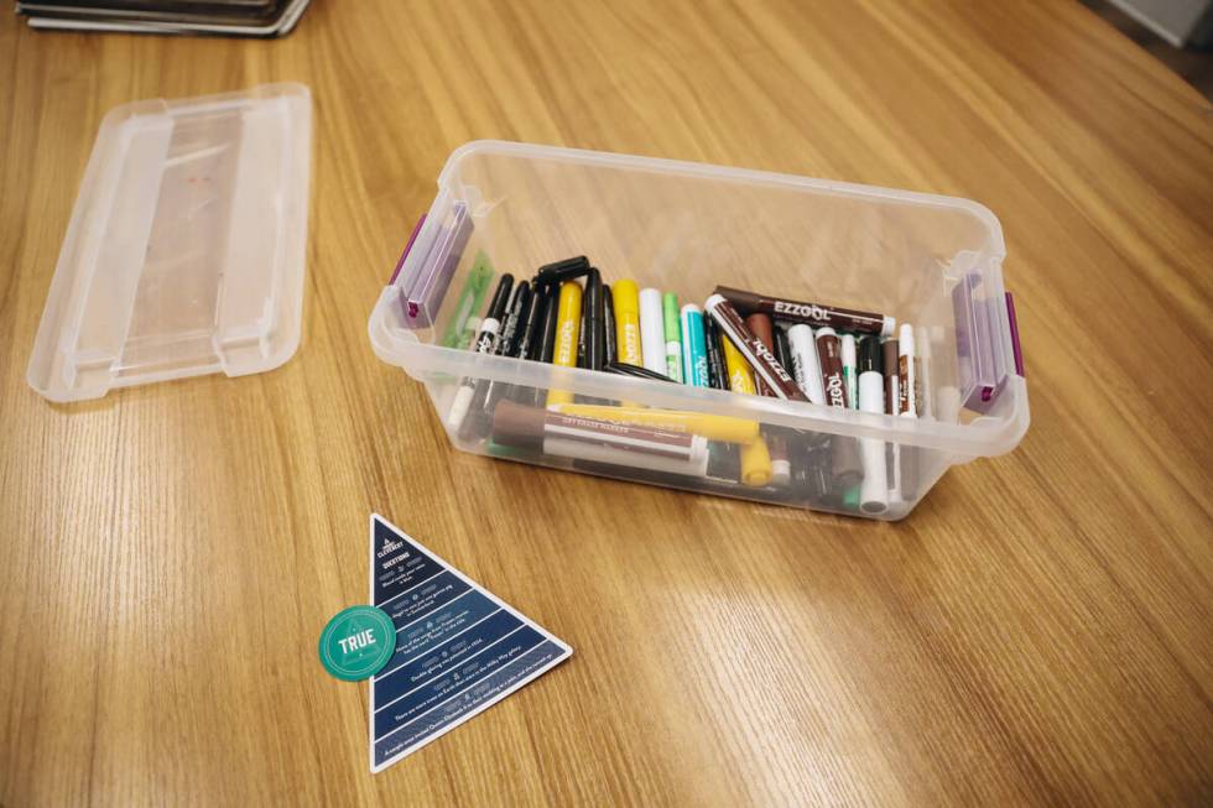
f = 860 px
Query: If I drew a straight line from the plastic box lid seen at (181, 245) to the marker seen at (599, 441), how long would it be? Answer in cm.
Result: approx. 33.3 cm
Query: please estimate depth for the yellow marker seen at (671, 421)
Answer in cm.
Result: approx. 43.2 cm
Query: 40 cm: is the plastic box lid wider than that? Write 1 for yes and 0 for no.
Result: 0
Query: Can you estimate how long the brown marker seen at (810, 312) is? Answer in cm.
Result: approx. 10.9 cm
